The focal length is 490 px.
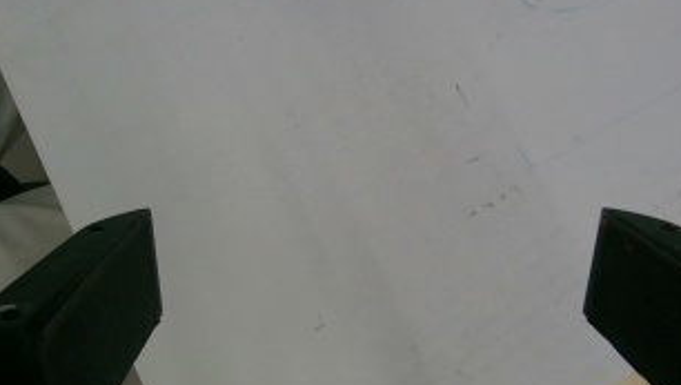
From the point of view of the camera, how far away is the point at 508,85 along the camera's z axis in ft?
0.965

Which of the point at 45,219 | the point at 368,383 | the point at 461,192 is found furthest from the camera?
the point at 45,219

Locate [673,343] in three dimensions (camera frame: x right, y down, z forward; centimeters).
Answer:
(5.0, 2.3, 7.3)

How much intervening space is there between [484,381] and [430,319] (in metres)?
0.044

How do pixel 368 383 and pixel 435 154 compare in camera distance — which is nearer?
pixel 368 383

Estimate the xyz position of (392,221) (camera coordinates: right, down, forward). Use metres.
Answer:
(0.030, 0.017, 0.277)

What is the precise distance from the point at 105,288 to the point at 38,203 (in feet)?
1.348

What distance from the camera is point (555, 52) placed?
0.980ft

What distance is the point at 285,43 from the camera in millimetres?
295

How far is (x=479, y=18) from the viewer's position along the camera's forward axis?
0.301 meters

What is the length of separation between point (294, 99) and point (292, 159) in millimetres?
37

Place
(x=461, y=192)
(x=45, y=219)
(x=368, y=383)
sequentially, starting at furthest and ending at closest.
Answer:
(x=45, y=219), (x=461, y=192), (x=368, y=383)

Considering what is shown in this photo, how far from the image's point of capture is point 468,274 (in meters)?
0.273

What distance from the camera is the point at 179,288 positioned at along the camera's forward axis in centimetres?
26.7

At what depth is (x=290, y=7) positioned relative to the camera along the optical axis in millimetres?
299

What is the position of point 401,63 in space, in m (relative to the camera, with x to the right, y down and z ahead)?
(0.037, -0.078, 0.295)

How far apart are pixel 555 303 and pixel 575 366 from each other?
1.37 inches

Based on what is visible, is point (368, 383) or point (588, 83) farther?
point (588, 83)

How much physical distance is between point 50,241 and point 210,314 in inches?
8.38

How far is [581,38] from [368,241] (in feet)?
0.596

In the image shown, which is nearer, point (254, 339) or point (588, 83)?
point (254, 339)

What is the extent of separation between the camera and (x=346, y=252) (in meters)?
0.273

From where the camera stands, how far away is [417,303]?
10.60 inches
